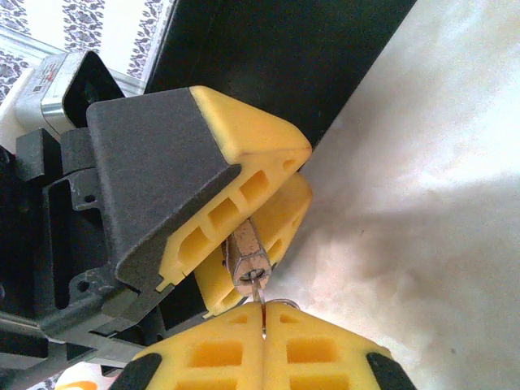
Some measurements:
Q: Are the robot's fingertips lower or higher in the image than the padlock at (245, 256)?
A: Lower.
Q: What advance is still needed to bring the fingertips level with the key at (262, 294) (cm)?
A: Approx. 1.0 centimeters.
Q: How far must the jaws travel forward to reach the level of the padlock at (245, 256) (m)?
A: Approx. 0.008 meters.
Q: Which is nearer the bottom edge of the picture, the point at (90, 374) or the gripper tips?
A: The point at (90, 374).
